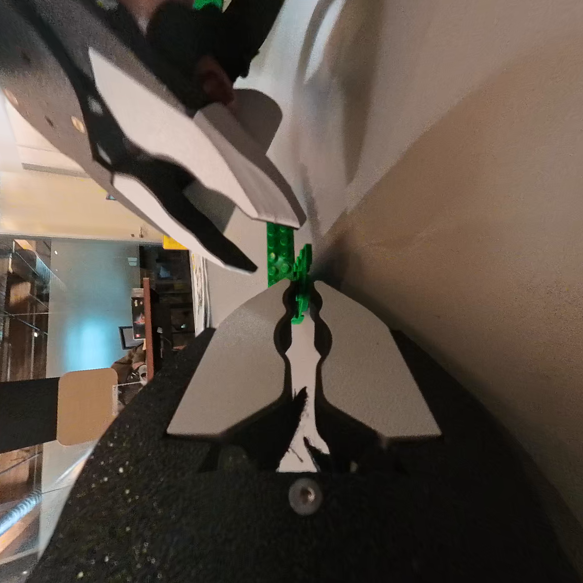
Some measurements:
Question: Give me the range from the camera to the long plate at <279, 256>. Report lengths in centimetres. Tell me briefly.
Answer: The estimated depth of the long plate at <279, 256> from the camera is 14.9 cm.

Question: Is the gap between the camera and pixel <145, 414> smaller than 20 cm?
Answer: Yes.

Question: I need to know: is pixel <98, 283> over 200 cm from the camera?
Answer: Yes.

Question: What's the depth of pixel <456, 91> in this frame (centimetres)? Tell me briefly.
Answer: The camera sees pixel <456, 91> at a depth of 8.4 cm.

Question: What is the distance between the camera and pixel <56, 414> (centimetres)? Tell me briefly.
Answer: Along the camera's viewing axis, pixel <56, 414> is 130.9 cm out.

Question: Is pixel <95, 252> nearer to the camera than pixel <370, 380>, or the other way round? Tell me briefly.
Answer: Of pixel <370, 380> and pixel <95, 252>, the lower depth value goes to pixel <370, 380>.

Question: Camera distance of pixel <567, 229> (centimetres)? Tell me briefly.
Answer: The camera is separated from pixel <567, 229> by 6.1 cm.

Question: Pixel <98, 283> and the long plate at <279, 256>: distance (centimetres)? Tell me briefly.
Answer: The straight-line distance between pixel <98, 283> and the long plate at <279, 256> is 419.8 cm.

